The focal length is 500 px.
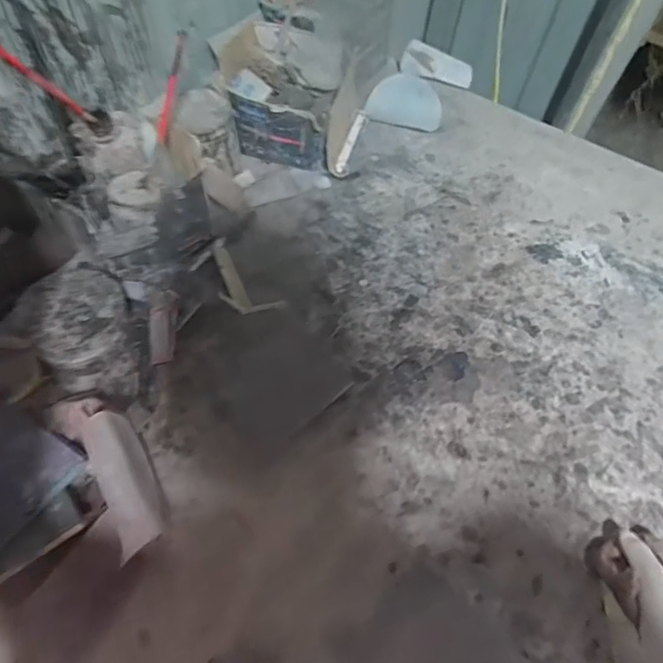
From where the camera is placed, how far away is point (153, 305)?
56.5 centimetres

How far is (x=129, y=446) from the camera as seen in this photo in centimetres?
44.6

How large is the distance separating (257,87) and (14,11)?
0.888 ft

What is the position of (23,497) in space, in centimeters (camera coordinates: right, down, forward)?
(-26.4, 14.2, 42.9)

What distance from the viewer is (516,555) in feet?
1.538

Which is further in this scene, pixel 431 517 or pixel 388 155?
pixel 388 155

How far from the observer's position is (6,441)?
45.3 centimetres

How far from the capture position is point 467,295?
0.612 m

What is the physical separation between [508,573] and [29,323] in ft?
1.704

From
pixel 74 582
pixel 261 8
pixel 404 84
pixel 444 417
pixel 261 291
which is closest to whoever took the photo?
pixel 74 582

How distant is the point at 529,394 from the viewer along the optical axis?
0.546 metres

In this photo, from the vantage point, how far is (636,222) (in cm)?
68.3

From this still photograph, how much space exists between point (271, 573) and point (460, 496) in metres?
0.195

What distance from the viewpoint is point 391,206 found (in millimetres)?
679

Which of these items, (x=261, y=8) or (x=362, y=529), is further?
(x=261, y=8)

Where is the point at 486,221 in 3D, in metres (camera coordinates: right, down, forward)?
(0.209, -0.148, 0.677)

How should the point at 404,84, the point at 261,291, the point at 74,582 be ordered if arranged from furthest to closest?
the point at 404,84 → the point at 261,291 → the point at 74,582

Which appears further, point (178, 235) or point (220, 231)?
point (220, 231)

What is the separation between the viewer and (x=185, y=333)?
56.9cm

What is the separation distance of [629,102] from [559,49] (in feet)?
1.631

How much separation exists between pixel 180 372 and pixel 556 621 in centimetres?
43.2

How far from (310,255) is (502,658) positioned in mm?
459

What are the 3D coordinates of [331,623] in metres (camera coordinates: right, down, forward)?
(0.000, 0.251, 0.431)
